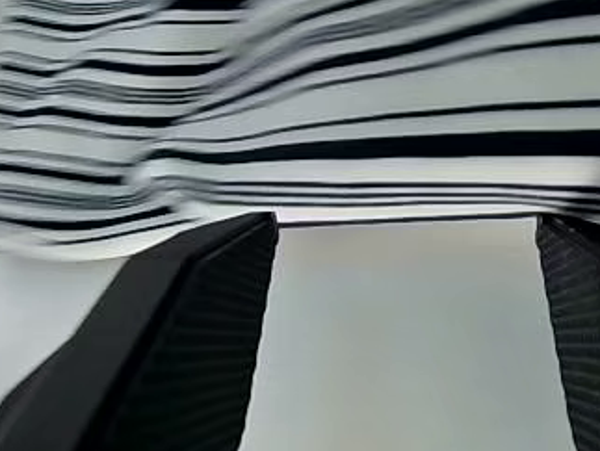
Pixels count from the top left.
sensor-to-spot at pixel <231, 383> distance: 8.2 cm
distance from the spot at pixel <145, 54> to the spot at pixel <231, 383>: 18.7 cm
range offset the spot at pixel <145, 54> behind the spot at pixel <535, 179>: 14.5 cm
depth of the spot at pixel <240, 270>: 8.7 cm
